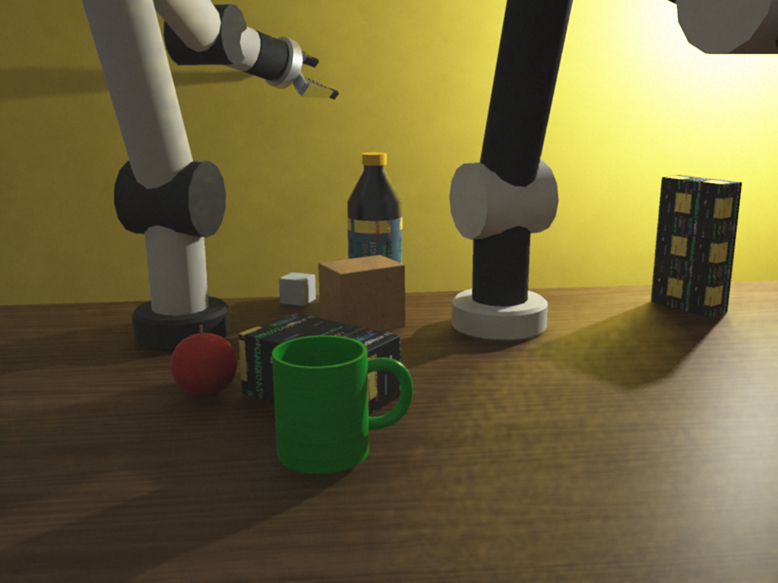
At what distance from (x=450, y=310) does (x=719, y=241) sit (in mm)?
328

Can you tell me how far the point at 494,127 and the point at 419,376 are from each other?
27.2cm

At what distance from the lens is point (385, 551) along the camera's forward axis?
48.7 centimetres

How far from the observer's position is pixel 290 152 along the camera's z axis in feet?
4.402

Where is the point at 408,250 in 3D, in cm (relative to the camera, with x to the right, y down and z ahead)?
(3.5, -7.3, 140.7)

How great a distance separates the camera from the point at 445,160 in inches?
53.91

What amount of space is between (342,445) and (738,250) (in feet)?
3.731

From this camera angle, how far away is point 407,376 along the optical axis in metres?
0.609

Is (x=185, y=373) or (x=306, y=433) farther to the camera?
(x=185, y=373)

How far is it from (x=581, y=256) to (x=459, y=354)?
0.687 metres

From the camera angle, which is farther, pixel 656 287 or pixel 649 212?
pixel 649 212

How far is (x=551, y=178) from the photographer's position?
85.1cm

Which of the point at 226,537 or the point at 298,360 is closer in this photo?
the point at 226,537

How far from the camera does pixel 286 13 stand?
1.281 metres

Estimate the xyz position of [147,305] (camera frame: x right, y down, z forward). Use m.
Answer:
(-0.275, 0.016, 0.886)

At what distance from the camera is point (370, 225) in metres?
0.946

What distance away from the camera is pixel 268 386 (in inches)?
27.76
